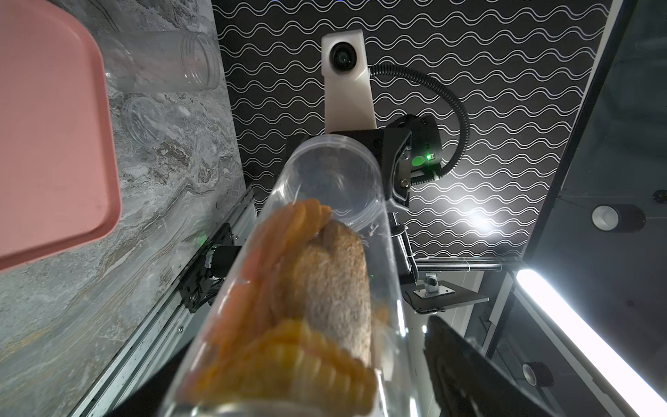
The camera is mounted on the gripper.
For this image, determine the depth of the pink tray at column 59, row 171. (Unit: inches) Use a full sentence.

The z-distance from the camera to the pink tray is 9.2 inches.

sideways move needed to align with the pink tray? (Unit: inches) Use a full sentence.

For the fingers to line up with the pink tray, the hand should shift 10.6 inches to the left.

